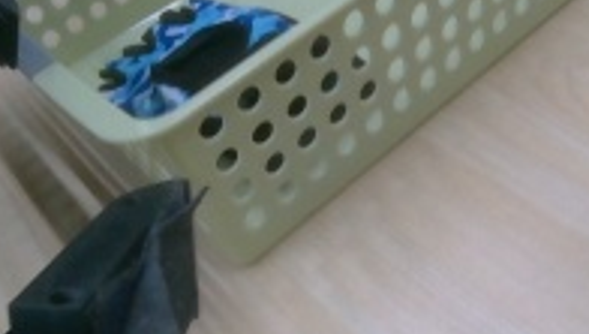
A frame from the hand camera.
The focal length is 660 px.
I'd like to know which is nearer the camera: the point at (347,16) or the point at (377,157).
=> the point at (347,16)
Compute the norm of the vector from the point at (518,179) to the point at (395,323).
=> about 75 mm
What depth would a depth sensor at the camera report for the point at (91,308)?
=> about 68 mm
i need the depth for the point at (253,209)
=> about 233 mm
